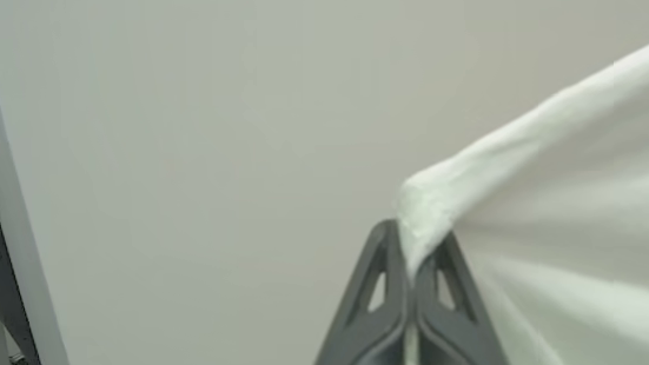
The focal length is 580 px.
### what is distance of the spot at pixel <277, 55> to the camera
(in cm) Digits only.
51.1

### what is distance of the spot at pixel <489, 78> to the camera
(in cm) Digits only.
49.5

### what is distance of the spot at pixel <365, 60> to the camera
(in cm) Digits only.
50.6

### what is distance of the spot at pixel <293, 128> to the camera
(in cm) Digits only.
52.6

